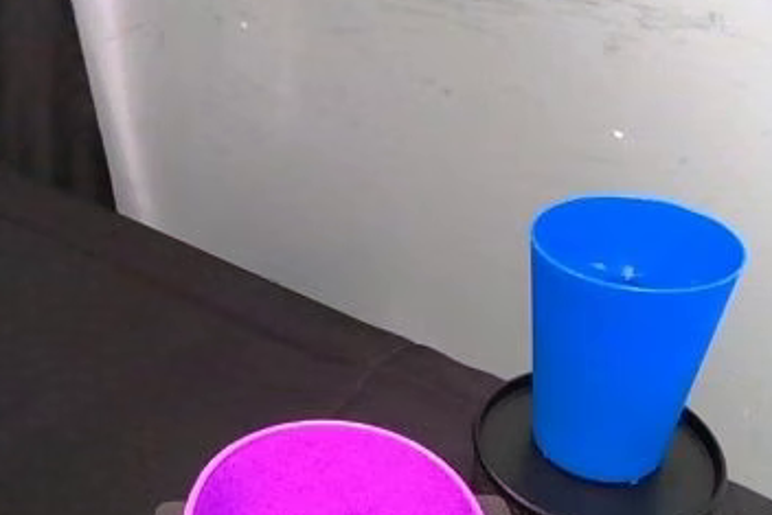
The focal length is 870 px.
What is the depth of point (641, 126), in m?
0.68
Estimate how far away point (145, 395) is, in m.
0.49
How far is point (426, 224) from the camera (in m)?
0.86
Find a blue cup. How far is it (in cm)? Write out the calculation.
Position in the image: (599, 242)
Opposite edges: (638, 200), (638, 478)
Size in the image = 478 - 200 = 278 px
Physical size ≈ 9.3 cm
Distance from the camera = focal length * physical size / size in the image = 870 * 9.3 / 278 = 29.1 cm
